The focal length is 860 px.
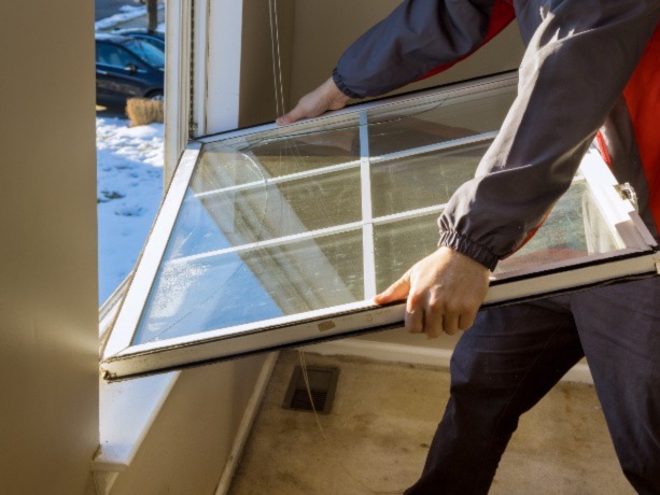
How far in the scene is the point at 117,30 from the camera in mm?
2170

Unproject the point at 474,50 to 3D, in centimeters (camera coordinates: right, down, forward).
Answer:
(31, -43, 187)

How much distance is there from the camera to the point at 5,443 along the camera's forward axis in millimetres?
1065

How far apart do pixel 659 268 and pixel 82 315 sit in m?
0.82

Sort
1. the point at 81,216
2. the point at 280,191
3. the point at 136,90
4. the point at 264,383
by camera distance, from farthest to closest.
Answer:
the point at 264,383, the point at 136,90, the point at 280,191, the point at 81,216

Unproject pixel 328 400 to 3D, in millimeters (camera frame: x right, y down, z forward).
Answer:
(-3, 482, 2711)

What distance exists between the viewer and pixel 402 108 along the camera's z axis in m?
2.05

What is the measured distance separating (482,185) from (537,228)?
13 cm

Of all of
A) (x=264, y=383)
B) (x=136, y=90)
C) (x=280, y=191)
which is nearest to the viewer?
(x=280, y=191)

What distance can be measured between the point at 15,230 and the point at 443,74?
1846 millimetres

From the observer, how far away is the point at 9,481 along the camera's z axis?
109cm

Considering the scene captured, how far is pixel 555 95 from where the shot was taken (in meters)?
1.25

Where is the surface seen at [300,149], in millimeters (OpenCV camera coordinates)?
(-65, -221, 1938)

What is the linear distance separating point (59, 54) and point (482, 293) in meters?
0.65

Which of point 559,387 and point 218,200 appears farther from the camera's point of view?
point 559,387

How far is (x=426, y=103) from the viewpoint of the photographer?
2.04 meters

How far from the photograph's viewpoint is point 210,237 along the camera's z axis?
1642mm

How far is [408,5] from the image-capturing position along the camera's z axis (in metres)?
1.84

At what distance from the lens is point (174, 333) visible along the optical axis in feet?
4.33

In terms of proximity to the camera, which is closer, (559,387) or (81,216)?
(81,216)

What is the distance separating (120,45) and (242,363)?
0.93 metres

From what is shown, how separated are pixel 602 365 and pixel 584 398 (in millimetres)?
1188
